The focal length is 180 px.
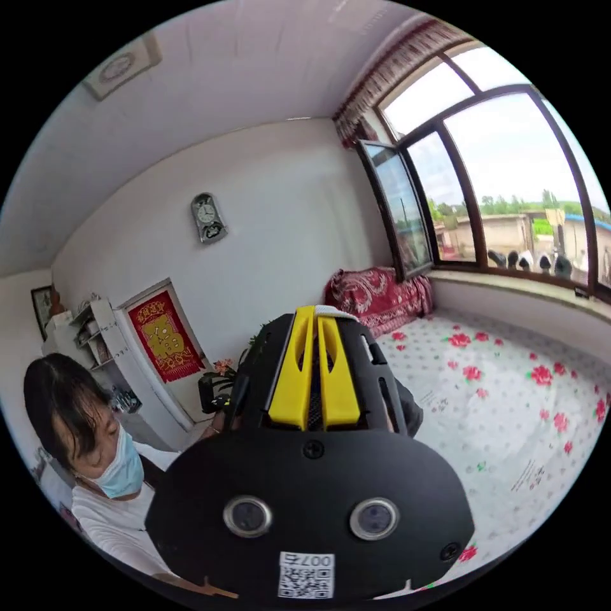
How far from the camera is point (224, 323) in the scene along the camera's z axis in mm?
1654

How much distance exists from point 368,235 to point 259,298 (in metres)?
1.333

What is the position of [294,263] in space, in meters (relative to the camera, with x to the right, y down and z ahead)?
(-0.121, -0.477, 1.690)

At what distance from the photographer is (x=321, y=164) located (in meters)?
1.490

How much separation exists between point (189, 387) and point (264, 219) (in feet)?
7.228

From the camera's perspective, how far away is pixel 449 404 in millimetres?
691

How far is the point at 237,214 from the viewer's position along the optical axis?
1451 mm

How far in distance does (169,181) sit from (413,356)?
2696 mm

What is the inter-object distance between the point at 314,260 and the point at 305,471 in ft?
5.840

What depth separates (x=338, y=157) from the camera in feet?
4.921

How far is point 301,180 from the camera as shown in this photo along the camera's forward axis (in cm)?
149.9

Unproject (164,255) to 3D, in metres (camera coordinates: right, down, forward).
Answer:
(-1.416, -0.562, 1.384)

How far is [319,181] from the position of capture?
5.042 ft

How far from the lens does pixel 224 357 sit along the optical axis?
5.629ft

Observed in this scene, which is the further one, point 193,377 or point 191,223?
point 193,377

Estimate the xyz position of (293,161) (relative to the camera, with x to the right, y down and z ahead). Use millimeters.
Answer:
(-145, -1525, 1425)

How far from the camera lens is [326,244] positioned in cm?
171.9

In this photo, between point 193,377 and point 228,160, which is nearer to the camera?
point 228,160

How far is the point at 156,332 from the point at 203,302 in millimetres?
859

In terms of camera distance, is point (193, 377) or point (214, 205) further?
point (193, 377)

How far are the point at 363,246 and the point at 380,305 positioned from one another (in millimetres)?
714
